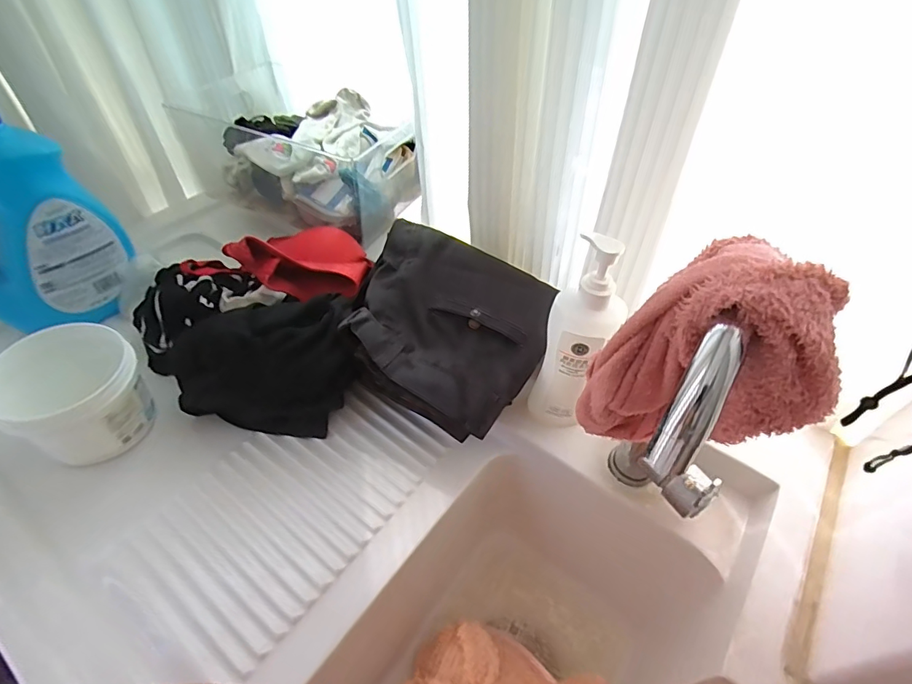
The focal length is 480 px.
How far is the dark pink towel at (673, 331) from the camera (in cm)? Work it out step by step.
Opposite edges: (586, 370), (841, 370)
Physical size ~ 15.0 cm
Size in pixels = 841 - 586 = 255 px
Distance = focal length * physical size / size in pixels = 480 * 15.0 / 255 = 28.2 cm
